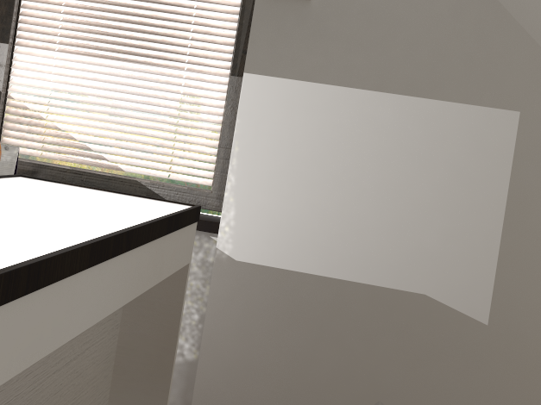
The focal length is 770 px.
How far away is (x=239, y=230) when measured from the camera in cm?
312

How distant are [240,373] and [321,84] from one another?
4.00ft

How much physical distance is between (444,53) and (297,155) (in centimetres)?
70

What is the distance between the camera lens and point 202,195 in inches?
134

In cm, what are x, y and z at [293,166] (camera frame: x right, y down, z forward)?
(9, -14, 307)

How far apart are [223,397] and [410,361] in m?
0.77

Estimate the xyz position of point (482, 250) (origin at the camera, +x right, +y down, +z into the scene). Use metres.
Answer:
(0.83, 0.19, 3.01)

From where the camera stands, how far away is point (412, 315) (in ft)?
10.0

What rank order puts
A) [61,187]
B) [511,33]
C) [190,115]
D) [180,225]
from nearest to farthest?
[180,225]
[61,187]
[511,33]
[190,115]

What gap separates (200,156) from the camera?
11.3 feet

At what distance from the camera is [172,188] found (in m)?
3.41

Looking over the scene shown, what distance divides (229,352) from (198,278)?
0.33 m

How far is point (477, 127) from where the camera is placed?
9.77ft

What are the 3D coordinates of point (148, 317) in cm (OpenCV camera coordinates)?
(-41, 39, 262)

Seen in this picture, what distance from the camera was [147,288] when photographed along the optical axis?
2.08m

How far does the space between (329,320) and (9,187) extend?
1.40 m

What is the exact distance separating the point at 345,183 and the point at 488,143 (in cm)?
58

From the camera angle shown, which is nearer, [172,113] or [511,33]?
[511,33]

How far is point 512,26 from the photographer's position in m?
2.94

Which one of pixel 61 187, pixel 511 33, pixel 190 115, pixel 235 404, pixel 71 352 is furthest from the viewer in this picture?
pixel 190 115

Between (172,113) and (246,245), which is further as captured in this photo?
(172,113)

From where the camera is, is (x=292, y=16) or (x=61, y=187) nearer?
(x=61, y=187)

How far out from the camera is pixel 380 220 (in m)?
3.05
